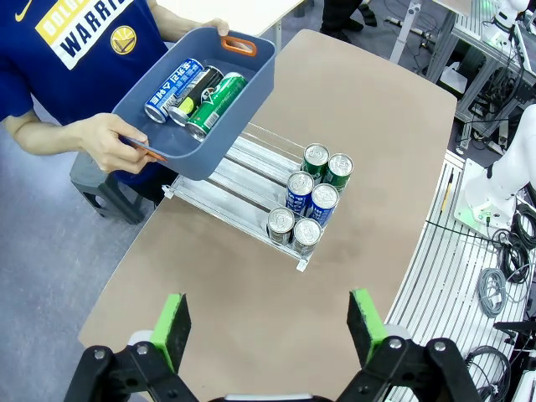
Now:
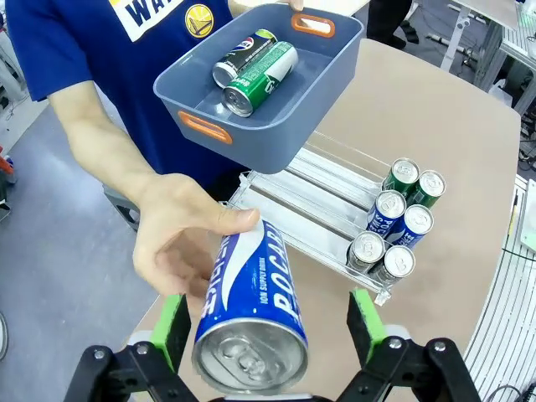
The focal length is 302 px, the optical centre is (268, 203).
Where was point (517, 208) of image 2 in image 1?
[452, 186]
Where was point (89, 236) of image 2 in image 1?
[58, 223]
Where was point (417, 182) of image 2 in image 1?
[326, 163]
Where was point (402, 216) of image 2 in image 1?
[310, 193]
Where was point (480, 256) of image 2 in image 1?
[400, 229]
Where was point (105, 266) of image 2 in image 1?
[74, 251]
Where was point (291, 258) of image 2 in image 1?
[224, 232]
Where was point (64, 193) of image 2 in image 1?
[33, 183]
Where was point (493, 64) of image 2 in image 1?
[446, 47]
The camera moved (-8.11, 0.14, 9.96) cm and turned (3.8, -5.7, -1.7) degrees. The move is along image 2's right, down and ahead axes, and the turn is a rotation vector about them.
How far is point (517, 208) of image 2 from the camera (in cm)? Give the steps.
Same point in image 1: (452, 186)
Lens distortion: too large to triangulate
Depth ≈ 71.4 cm
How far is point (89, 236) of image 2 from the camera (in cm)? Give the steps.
Same point in image 1: (58, 223)
Lens distortion: too large to triangulate
Depth ≈ 163.6 cm
